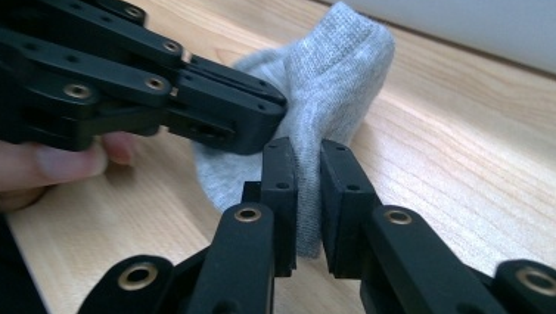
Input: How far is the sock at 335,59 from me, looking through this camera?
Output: 9.0 centimeters.
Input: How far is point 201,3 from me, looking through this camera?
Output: 23.2 centimeters.
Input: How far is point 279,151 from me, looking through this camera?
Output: 9.1 centimeters.
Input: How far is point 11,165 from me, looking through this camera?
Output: 9.7 centimeters.
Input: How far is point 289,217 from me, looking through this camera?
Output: 7.4 centimeters.
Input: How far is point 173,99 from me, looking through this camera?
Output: 10.9 centimeters.
